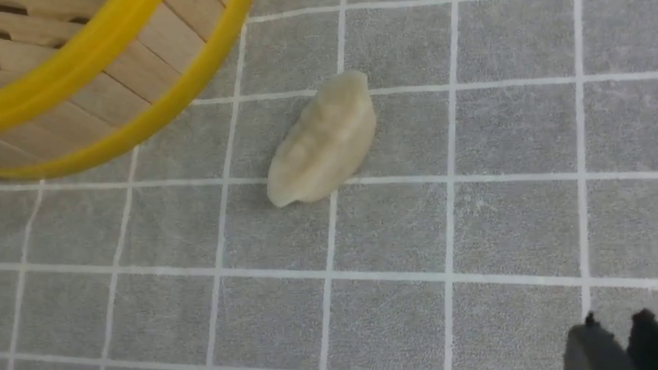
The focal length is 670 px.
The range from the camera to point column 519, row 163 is 26.4 centimeters.
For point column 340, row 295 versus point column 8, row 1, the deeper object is point column 8, row 1.
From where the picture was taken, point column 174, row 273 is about 29.6 centimeters away.
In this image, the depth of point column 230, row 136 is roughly 30.7 centimeters.
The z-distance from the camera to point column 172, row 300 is 29.2 centimeters.
